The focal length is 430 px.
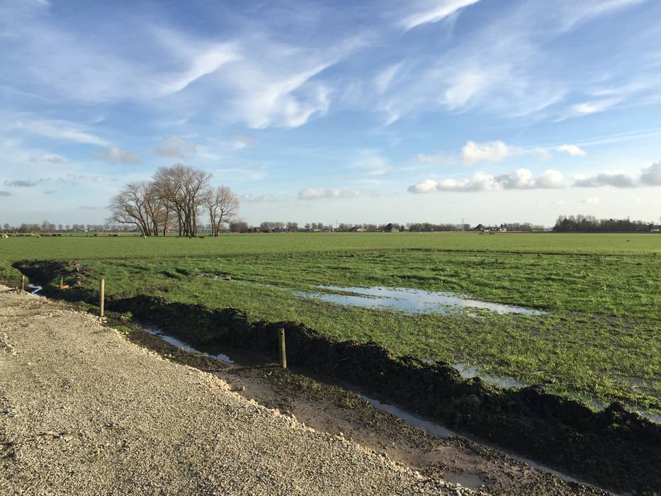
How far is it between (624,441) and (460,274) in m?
22.4

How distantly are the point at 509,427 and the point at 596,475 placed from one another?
141 centimetres

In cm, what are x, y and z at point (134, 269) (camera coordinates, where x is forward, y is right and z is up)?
(3303, -1496, -165)

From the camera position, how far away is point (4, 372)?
9211 millimetres

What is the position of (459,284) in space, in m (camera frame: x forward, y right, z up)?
(24.73, 7.39, -2.09)

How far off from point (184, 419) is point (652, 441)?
7296 millimetres

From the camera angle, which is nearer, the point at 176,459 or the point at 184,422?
the point at 176,459

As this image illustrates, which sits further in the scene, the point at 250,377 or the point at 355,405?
the point at 250,377

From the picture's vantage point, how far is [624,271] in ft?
98.2

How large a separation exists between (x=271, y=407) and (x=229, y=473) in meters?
2.63

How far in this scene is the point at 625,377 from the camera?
9.48 metres

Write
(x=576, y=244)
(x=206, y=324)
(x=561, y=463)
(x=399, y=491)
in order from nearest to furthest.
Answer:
(x=399, y=491)
(x=561, y=463)
(x=206, y=324)
(x=576, y=244)

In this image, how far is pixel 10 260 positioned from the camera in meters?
41.2

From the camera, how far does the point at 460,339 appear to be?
502 inches

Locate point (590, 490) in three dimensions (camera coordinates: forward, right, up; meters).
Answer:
(5.68, 3.42, -3.19)

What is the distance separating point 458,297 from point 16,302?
19793 mm

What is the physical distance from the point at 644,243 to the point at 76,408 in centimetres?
8662

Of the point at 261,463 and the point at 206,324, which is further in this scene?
the point at 206,324

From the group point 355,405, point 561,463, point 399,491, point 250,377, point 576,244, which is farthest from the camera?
point 576,244

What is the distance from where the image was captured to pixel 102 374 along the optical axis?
923cm

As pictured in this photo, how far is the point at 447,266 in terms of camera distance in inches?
1337

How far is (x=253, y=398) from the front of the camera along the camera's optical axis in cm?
861

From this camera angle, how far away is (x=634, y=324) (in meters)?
14.5
